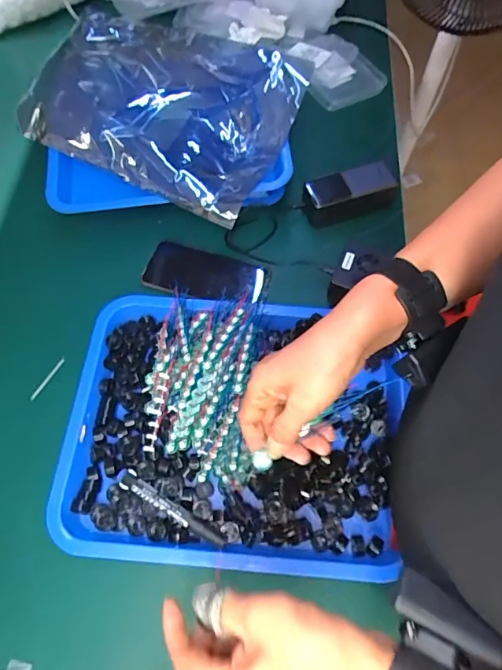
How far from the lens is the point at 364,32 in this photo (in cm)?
86.9

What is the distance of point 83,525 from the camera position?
1.675 ft

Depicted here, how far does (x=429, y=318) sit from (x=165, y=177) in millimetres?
401

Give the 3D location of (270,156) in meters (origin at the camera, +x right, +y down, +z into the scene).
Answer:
(0.026, -0.246, 0.663)

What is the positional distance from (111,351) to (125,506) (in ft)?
0.591

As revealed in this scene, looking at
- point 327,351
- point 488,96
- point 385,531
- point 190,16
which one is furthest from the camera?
point 488,96

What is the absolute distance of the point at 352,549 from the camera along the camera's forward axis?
0.496 m

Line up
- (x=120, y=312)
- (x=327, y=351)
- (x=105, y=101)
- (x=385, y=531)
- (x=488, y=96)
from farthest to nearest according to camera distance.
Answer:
(x=488, y=96) > (x=105, y=101) > (x=120, y=312) > (x=385, y=531) > (x=327, y=351)

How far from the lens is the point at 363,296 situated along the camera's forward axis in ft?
1.214

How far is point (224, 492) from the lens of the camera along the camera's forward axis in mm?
523

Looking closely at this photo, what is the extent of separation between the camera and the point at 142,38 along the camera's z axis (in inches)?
27.09

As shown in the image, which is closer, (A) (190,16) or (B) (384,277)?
(B) (384,277)

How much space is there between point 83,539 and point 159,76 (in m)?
0.617

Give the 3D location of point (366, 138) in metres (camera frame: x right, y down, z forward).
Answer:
(0.207, -0.352, 0.861)

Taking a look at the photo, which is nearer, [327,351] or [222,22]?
[327,351]

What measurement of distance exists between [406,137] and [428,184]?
0.656 metres

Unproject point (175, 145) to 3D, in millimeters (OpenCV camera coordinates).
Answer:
(-107, -270, 688)

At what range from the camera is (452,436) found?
0.297 m

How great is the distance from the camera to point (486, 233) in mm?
351

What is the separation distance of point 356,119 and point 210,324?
49.2 cm

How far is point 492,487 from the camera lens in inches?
10.28

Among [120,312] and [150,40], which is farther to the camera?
[150,40]

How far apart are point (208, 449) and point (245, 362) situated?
0.103 meters
